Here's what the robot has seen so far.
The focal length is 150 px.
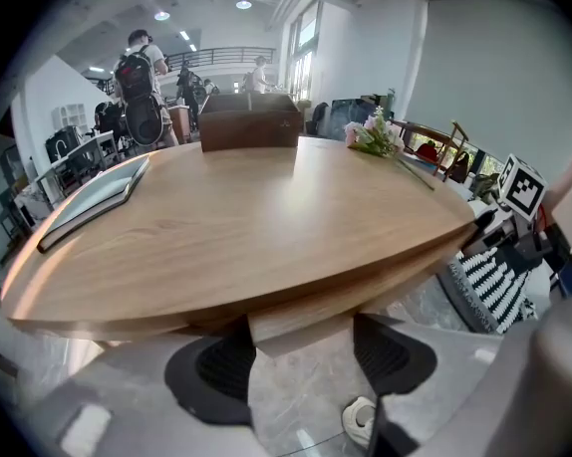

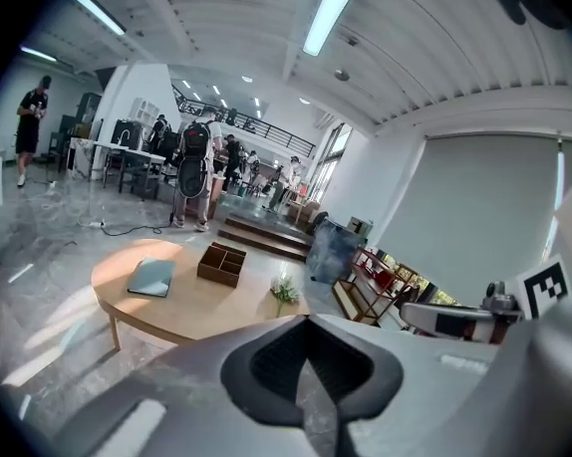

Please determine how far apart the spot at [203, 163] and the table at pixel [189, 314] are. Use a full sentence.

A string stretched from the spot at [203, 163] to the table at pixel [189, 314] would measure 68.6 inches.

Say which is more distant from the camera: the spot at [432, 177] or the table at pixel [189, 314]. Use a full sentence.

Of the spot at [432, 177] and the table at pixel [189, 314], the more remote from the camera is the spot at [432, 177].

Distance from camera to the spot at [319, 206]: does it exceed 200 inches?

no

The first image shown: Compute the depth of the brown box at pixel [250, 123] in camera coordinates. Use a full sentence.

Relative to the camera, the brown box at pixel [250, 123] sits at a depth of 9.8 inches.

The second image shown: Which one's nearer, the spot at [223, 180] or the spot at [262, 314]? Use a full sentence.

Between the spot at [223, 180] and the spot at [262, 314], the one that comes first in depth is the spot at [262, 314].

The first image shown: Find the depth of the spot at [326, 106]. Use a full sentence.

The picture puts the spot at [326, 106] at a depth of 81.9 inches.

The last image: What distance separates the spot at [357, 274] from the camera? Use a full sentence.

Along the camera's viewing axis, the spot at [357, 274] is 57.2 inches out.

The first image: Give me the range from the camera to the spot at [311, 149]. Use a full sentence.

Along the camera's viewing axis, the spot at [311, 149] is 11.3 inches out.

